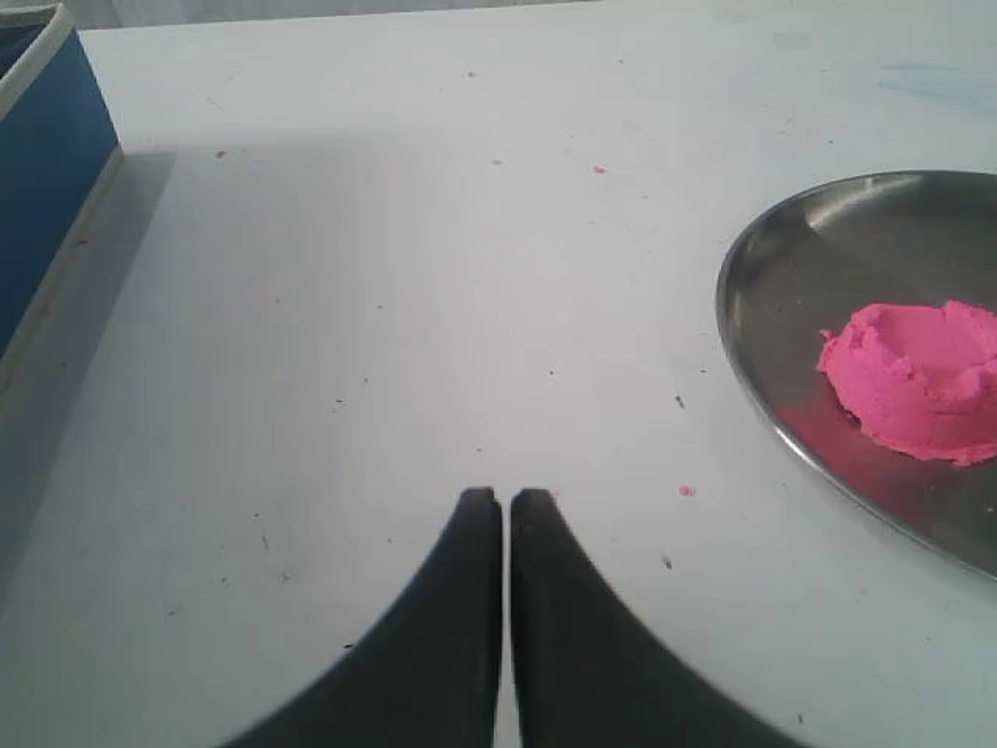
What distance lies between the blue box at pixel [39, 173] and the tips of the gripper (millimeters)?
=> 373 millimeters
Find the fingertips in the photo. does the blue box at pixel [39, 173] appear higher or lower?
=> Higher
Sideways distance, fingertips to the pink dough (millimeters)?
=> Right by 152 millimeters
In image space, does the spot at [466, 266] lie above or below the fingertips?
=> Above
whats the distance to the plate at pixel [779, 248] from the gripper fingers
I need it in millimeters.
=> 307 millimeters
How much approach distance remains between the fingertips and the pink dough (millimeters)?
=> 158 millimeters
